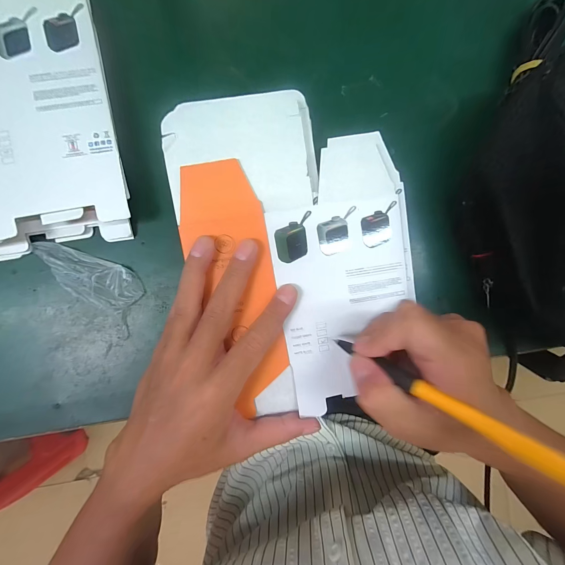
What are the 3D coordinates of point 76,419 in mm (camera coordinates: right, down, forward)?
(-160, 106, 206)

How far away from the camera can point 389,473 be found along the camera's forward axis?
0.30 metres

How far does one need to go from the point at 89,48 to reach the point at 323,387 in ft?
0.96

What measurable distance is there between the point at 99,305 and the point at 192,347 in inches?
3.46

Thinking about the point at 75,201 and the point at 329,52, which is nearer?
the point at 75,201

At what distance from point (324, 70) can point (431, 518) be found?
0.36 meters

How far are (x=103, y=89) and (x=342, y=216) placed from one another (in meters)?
0.19

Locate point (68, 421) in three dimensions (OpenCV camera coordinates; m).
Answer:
(-0.166, 0.107, 0.206)

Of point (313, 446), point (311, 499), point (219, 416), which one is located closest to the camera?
point (219, 416)

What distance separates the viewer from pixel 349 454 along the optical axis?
0.32m

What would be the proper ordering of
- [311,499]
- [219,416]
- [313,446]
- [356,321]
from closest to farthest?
[219,416]
[356,321]
[311,499]
[313,446]

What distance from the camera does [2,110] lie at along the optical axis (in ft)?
0.58

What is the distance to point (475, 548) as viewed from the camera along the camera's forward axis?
0.604 ft

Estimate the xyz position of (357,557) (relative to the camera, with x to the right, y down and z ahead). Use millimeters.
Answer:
(51, 187, 181)

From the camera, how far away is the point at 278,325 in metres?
0.18

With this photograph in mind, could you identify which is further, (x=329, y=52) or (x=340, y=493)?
(x=340, y=493)

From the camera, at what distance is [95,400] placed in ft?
0.68

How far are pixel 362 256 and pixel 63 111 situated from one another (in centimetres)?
22.9

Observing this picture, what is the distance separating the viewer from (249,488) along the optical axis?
0.33 metres

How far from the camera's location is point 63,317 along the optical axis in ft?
0.67

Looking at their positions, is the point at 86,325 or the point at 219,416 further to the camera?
the point at 86,325

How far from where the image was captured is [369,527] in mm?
196

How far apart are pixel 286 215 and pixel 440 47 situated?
0.646 ft
